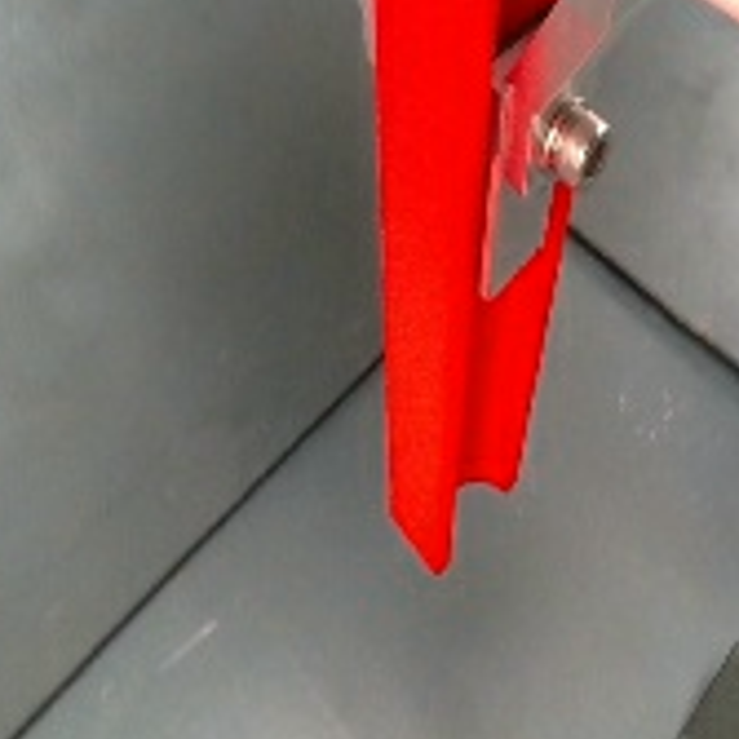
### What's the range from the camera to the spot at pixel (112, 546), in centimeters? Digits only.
33.0

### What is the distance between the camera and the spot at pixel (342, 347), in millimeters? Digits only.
380

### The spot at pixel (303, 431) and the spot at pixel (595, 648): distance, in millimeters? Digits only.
167

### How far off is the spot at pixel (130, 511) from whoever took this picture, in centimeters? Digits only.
33.3

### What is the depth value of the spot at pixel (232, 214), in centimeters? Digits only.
34.9

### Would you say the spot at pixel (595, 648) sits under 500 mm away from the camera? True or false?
true

